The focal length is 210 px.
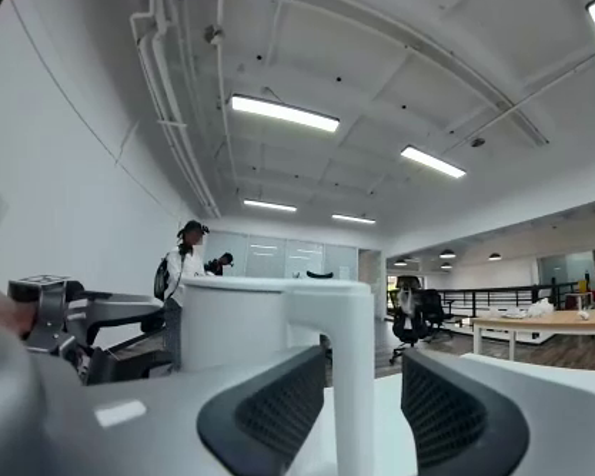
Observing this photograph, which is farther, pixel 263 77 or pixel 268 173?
pixel 268 173

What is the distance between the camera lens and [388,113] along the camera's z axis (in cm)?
263.0

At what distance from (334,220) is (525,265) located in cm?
525.5

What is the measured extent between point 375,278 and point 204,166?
193.65 inches

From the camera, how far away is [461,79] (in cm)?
157.3

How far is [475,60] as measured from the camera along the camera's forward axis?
1.330 metres

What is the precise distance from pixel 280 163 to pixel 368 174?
6.239 ft

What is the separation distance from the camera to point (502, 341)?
226.6 centimetres

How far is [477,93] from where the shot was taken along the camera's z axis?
5.378 ft

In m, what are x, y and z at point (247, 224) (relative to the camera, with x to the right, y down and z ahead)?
(-1.274, -0.343, 5.691)

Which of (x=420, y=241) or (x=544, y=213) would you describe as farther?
(x=420, y=241)

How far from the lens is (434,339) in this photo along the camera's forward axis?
9.755 feet

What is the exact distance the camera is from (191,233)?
6.340ft

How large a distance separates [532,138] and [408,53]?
2313mm

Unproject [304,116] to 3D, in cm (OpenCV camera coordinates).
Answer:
(2.0, -123.2, 207.5)

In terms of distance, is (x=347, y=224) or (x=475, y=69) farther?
(x=347, y=224)

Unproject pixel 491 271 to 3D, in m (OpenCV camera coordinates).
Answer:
(4.878, 0.868, 4.019)

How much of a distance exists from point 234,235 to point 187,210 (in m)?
1.317

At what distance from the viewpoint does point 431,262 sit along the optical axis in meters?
5.162

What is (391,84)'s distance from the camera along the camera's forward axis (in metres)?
2.158

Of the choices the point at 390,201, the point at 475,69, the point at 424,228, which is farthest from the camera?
the point at 390,201

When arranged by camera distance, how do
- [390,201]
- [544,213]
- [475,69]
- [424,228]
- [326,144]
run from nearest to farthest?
1. [475,69]
2. [544,213]
3. [326,144]
4. [424,228]
5. [390,201]

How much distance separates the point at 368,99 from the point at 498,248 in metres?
4.972
